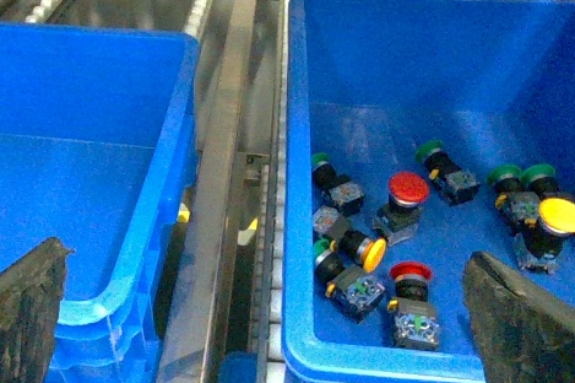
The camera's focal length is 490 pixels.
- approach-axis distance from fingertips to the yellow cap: 11.5in
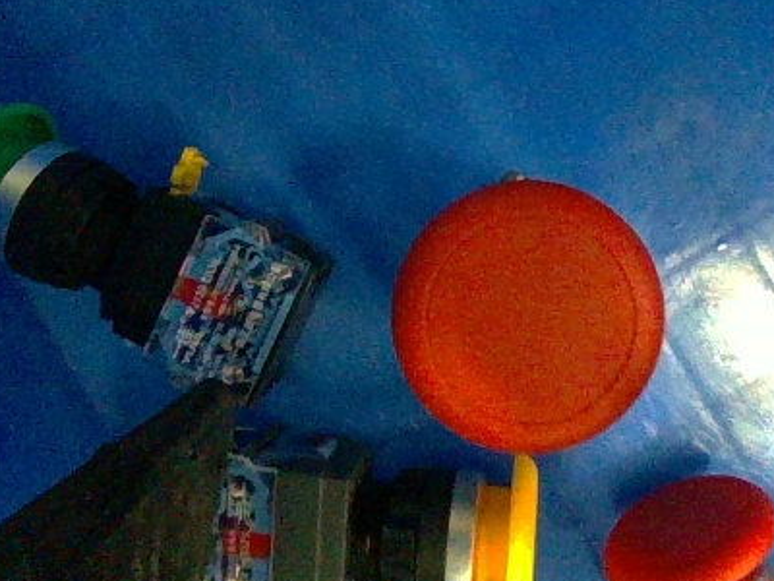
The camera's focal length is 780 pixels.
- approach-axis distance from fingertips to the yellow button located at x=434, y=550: 1.0in
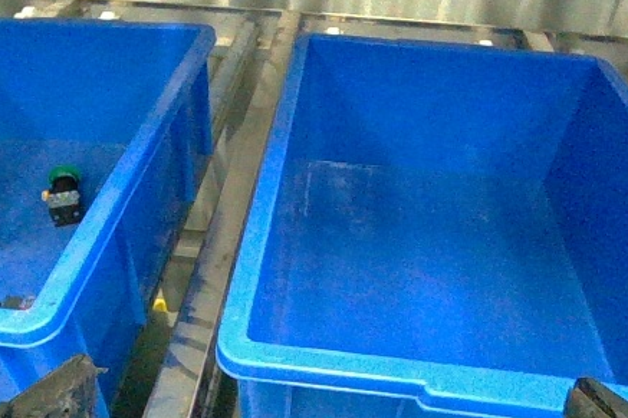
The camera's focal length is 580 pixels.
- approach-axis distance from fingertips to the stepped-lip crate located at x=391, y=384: 6.3in
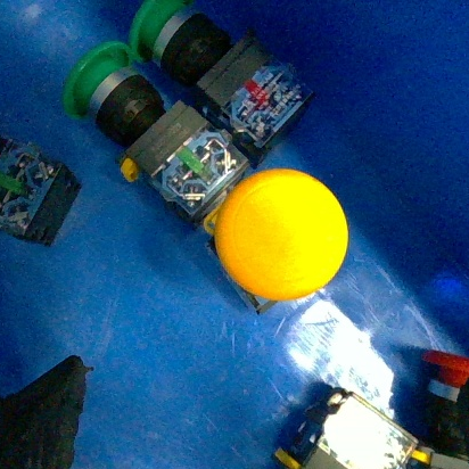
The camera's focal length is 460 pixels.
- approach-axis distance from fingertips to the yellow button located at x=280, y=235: 1.4in
